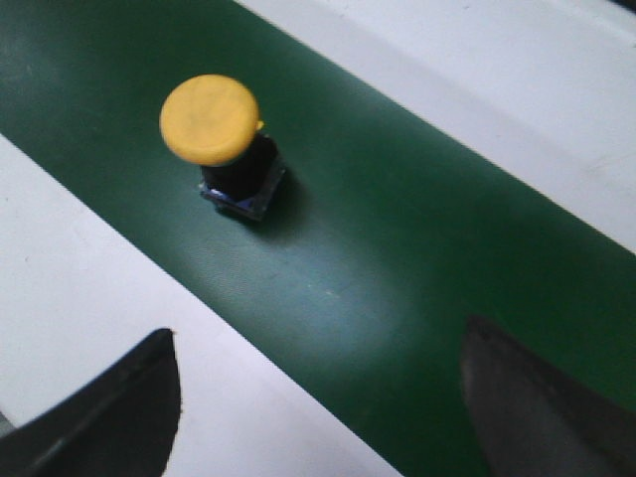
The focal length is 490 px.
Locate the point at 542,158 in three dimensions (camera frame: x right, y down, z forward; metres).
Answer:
(0.149, -0.045, 0.323)

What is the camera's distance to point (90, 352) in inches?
12.16

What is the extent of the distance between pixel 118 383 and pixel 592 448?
0.249 ft

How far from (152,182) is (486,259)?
17.7 cm

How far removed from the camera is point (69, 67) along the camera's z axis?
0.290 metres

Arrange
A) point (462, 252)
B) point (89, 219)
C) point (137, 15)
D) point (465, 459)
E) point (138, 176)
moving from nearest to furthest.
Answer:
point (465, 459) → point (462, 252) → point (138, 176) → point (137, 15) → point (89, 219)

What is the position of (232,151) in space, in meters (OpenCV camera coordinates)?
(-0.031, -0.028, 0.184)

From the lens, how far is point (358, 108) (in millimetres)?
267

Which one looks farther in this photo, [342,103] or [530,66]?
[530,66]

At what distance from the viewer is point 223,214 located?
0.256 meters

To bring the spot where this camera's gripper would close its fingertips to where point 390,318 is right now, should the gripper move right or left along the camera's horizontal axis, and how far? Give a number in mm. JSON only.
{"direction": "right", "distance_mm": 33}

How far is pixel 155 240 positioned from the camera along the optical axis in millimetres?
254

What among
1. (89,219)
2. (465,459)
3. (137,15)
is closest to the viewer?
(465,459)

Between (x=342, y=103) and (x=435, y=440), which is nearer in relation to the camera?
(x=435, y=440)

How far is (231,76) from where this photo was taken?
0.917 ft

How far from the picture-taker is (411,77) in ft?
1.142

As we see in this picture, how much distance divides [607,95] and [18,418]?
43.3 centimetres

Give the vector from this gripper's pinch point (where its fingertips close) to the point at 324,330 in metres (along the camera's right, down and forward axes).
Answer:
(0.002, 0.018, 0.119)

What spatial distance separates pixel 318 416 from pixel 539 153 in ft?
0.719

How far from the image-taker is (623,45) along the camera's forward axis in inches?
13.68

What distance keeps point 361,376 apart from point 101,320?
18.0 centimetres

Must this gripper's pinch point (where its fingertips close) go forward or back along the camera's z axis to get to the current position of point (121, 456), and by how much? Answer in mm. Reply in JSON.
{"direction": "back", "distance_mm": 31}

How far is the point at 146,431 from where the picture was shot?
9.6 centimetres

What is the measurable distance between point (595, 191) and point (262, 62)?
223 mm

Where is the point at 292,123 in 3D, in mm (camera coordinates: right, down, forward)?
(-12, -57, 268)

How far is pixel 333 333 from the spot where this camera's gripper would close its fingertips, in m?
0.120
